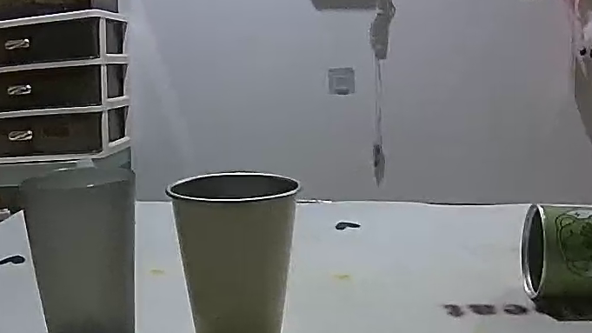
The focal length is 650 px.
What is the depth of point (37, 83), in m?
1.180
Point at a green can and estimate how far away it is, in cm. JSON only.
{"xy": [575, 250], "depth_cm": 43.8}
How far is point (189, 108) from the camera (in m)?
1.387
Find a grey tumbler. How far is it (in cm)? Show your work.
Pixel: (77, 211)
Edge pixels: (33, 260), (133, 260)
Apparent size = 133 - 33 = 100 px
Actual size: about 6.4 cm
Distance = focal length * actual size / apparent size = 650 * 6.4 / 100 = 41.6 cm
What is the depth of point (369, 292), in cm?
50.8
